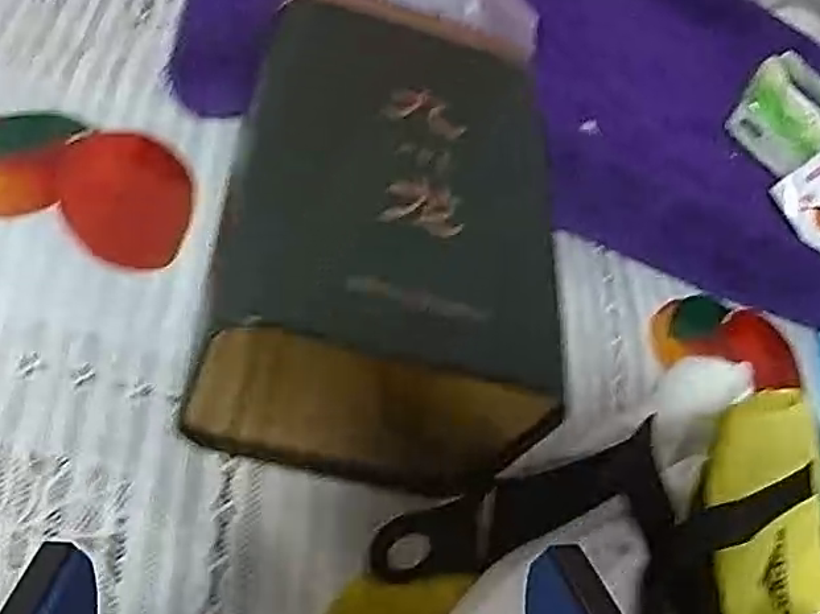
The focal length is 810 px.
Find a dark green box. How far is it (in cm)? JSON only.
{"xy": [379, 334], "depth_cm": 15.9}
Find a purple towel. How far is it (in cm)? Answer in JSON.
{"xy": [651, 49], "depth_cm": 37.3}
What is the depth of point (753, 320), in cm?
29.6
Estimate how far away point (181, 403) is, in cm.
19.0
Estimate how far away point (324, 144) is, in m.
0.18
